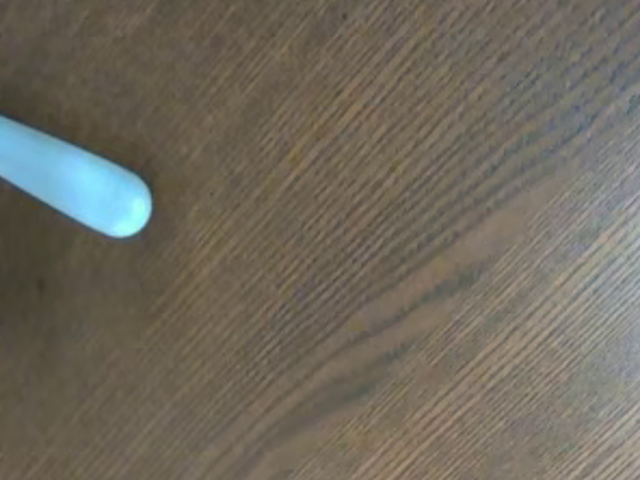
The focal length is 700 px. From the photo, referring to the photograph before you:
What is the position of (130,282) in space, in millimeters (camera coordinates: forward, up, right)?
(240, -15, -64)

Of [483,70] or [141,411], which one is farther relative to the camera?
[141,411]

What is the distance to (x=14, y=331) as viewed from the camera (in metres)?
0.246

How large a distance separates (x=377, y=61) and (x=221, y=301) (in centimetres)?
9.3

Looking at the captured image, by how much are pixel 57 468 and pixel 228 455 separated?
0.063 meters

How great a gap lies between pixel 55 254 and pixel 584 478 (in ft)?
0.643

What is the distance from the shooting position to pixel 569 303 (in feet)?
0.740

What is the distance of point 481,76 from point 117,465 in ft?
0.596

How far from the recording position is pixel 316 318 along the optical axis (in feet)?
0.769

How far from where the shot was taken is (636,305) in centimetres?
22.3

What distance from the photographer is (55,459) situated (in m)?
0.250

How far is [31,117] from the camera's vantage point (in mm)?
237

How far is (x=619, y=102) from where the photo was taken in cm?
21.7

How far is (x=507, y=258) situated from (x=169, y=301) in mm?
113

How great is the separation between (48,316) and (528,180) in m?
0.168

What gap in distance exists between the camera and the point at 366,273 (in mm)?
231

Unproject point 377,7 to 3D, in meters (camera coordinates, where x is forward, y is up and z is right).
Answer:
(0.222, 0.072, 0.018)

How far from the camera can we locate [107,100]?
23.4cm

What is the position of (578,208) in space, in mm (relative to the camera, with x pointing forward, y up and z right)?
(222, 10, 82)
